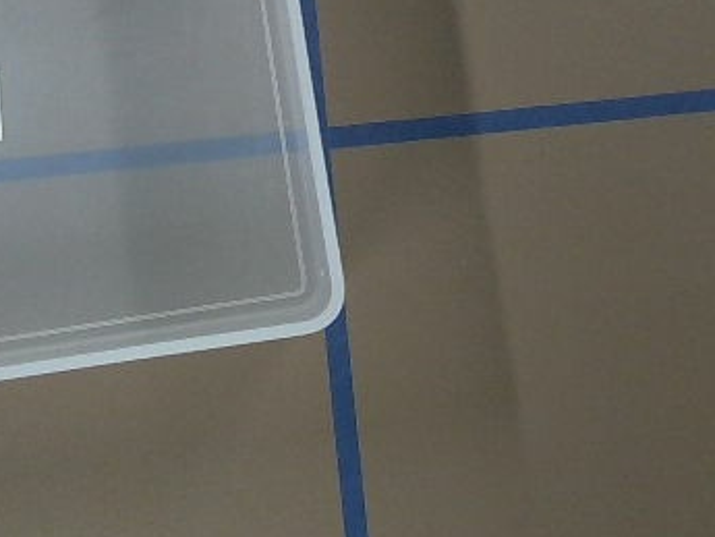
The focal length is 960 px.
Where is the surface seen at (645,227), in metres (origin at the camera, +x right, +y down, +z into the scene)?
(0.128, -0.019, 0.430)

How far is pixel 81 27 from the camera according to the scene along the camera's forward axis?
1.409ft

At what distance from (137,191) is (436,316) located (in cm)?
14.3

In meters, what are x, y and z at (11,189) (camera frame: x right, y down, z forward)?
(-0.154, -0.035, 0.426)

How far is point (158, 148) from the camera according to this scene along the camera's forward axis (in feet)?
1.404

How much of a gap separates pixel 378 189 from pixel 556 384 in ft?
0.381

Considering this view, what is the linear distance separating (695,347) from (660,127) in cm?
9.9

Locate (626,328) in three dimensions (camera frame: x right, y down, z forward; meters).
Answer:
(0.119, 0.026, 0.427)

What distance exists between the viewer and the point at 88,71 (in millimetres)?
428

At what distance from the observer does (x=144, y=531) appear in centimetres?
41.9

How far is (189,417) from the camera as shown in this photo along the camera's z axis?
42.2 cm

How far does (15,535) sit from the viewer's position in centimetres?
41.8

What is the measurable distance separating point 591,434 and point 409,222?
12.2 centimetres

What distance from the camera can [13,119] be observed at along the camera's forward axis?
427 mm

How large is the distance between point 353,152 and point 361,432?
0.124 metres

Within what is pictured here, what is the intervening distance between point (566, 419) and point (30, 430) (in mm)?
233

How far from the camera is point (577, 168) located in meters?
0.431

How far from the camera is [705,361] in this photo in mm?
427
